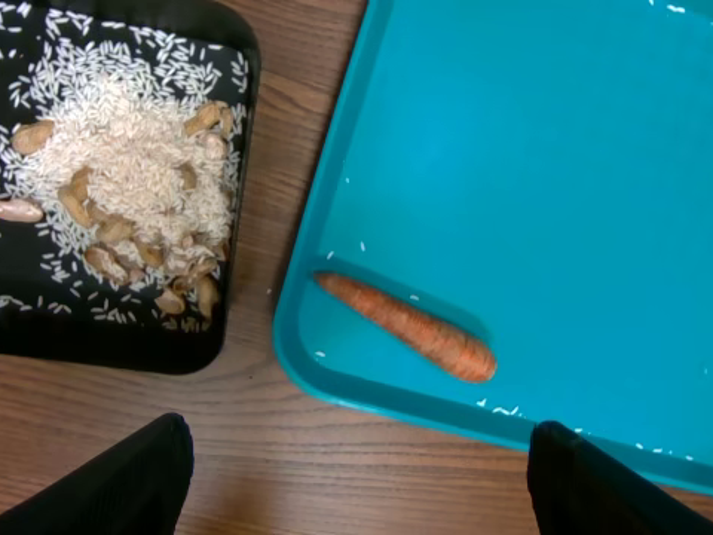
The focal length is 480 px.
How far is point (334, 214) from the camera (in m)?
0.285
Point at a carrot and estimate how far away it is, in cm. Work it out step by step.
Position in the image: (438, 341)
Opposite edges: (319, 273), (494, 374)
Apparent span = √((494 - 319)² + (374 - 273)²) = 202 px
True span ≈ 12.3 cm
Depth = focal length · true span / apparent span = 480 · 12.3 / 202 = 29.2 cm
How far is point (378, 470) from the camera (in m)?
0.328
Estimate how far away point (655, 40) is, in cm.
28.2
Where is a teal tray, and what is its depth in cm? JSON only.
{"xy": [574, 186], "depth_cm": 29.6}
